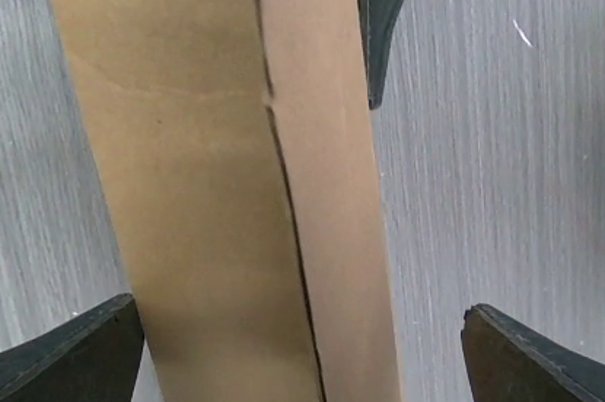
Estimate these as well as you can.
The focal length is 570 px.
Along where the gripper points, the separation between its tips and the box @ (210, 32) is 1.2 cm.
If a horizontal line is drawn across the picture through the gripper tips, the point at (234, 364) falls below it.
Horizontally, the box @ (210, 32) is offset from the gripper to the left.
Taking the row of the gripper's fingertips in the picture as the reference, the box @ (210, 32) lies above it.
